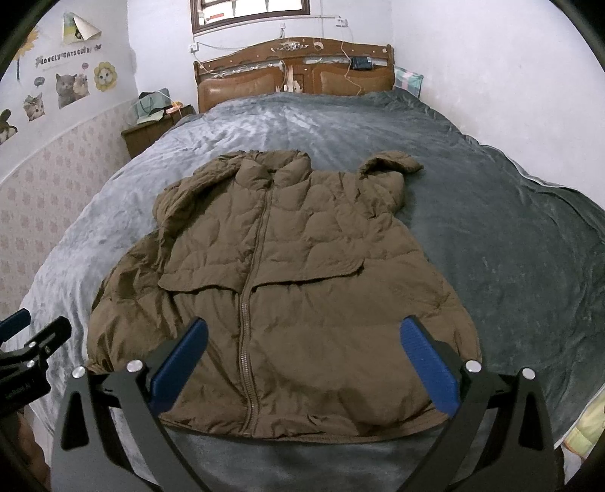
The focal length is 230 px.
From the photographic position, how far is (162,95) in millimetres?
1506

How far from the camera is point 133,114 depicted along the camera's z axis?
4.964 feet

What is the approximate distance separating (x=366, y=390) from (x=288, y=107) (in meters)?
1.510

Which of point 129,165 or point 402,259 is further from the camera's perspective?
point 129,165

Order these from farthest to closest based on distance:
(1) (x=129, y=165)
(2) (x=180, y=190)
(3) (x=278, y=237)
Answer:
(1) (x=129, y=165) > (2) (x=180, y=190) > (3) (x=278, y=237)

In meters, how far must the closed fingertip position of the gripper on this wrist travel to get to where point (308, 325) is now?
0.118

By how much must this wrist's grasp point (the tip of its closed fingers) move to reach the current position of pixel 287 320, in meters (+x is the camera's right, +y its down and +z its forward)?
(-0.019, 0.040, 0.118)

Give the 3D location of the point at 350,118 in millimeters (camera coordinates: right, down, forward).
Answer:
(245, -695, 1072)

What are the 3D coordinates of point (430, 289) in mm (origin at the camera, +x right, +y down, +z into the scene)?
(157, 49, 256)

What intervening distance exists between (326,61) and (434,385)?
2.178m

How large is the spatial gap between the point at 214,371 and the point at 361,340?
161mm

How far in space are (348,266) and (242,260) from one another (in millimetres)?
159

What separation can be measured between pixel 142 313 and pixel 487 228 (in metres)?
0.663

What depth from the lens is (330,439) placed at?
0.517 feet

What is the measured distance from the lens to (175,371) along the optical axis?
71 mm

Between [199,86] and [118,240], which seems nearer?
[118,240]

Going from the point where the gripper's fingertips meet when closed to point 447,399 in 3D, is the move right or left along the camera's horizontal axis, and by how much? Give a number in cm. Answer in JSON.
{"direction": "right", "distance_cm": 4.8}

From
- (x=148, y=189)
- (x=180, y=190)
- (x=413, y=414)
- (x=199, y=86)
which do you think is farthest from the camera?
(x=199, y=86)

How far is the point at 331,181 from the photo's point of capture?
1.720 feet

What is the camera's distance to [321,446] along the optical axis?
0.170 m

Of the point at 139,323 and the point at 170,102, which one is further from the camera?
the point at 170,102

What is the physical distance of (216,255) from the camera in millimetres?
360

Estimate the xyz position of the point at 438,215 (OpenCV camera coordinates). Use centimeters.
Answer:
(29.6, -7.8, 45.0)

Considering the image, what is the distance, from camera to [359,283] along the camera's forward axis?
0.925 feet

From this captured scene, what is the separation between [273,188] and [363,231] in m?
0.255

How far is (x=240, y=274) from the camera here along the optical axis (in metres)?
0.314

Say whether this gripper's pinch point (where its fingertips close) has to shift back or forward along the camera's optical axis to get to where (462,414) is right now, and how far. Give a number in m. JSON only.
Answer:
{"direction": "back", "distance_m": 0.087}
